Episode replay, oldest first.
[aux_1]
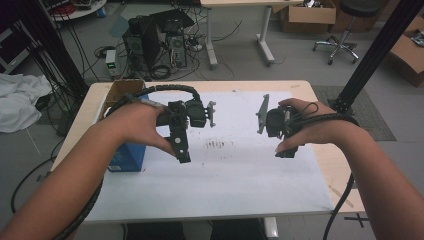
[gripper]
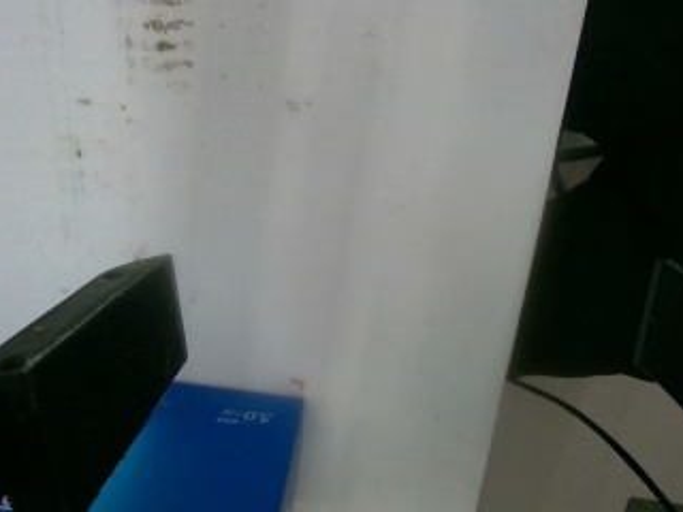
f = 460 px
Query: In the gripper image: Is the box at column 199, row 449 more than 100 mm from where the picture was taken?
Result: yes
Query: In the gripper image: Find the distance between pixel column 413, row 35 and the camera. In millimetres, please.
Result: 263 mm
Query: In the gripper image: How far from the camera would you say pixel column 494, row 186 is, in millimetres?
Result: 284 mm
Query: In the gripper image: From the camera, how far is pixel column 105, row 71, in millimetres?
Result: 278 mm
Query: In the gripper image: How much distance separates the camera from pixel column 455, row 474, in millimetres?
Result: 345 mm
